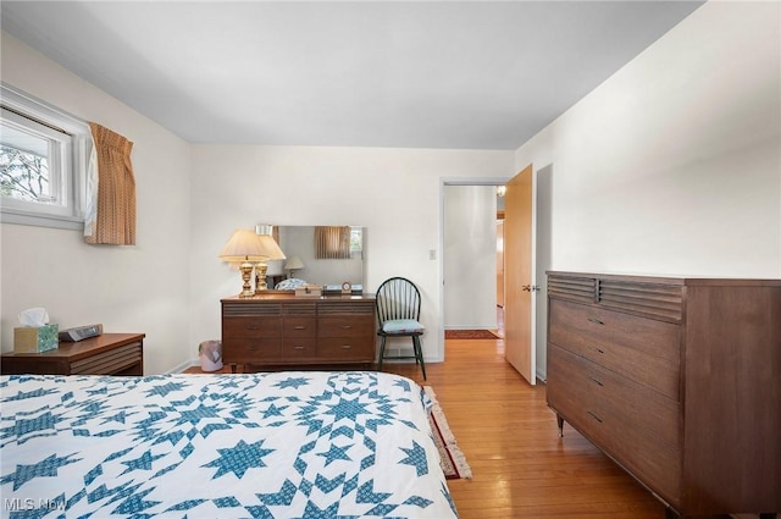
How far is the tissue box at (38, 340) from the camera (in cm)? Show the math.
Edges: (13, 340), (58, 337)
Physical size ~ 24.9 cm
Apparent size = sqrt((58 - 13)**2 + (340 - 337)**2) = 45 px
Focal length ~ 320 px
Depth = focal length * physical size / apparent size = 320 * 24.9 / 45 = 177.1 cm
